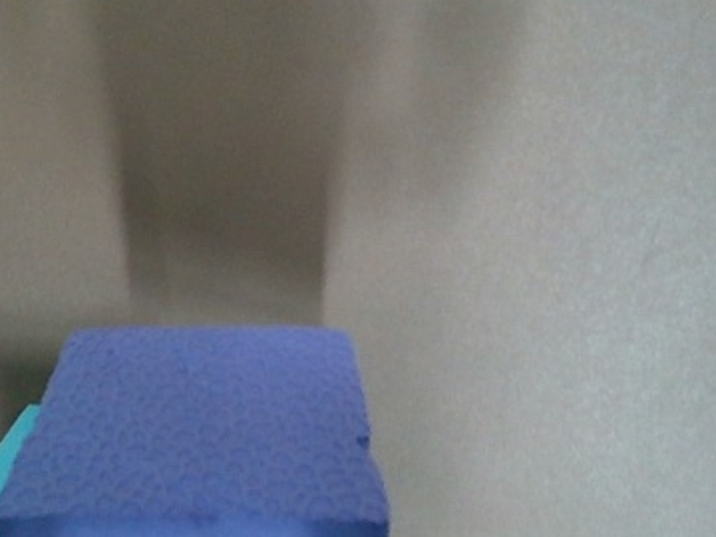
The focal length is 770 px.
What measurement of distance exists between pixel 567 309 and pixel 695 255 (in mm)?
33

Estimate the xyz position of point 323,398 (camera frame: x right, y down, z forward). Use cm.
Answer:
(-0.7, 2.4, 14.1)

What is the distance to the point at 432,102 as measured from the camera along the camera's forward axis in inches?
7.79

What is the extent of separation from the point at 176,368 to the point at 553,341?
114 mm

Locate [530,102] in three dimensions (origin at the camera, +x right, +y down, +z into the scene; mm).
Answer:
(41, -40, 195)

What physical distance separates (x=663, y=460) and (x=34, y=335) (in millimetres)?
197

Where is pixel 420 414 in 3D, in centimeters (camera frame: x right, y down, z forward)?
(1.8, 4.4, 23.5)

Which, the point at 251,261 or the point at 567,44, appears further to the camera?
the point at 251,261

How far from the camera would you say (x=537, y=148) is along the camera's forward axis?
0.199m

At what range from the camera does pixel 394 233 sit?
0.213 metres

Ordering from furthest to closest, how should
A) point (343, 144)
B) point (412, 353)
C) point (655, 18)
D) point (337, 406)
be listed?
point (412, 353)
point (343, 144)
point (655, 18)
point (337, 406)

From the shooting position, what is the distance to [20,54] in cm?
20.8

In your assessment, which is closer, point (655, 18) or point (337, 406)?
point (337, 406)

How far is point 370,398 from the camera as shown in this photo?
0.773ft

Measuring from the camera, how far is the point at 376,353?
0.229 m

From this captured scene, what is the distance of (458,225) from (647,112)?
52 millimetres

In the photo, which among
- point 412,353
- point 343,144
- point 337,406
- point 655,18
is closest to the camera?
point 337,406

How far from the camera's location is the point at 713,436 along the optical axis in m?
0.223

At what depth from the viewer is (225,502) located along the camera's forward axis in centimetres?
11.4

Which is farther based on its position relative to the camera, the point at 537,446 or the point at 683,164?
the point at 537,446

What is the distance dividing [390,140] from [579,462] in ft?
0.358

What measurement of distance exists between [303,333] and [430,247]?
2.45 inches

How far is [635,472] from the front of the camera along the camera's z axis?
23.2 centimetres
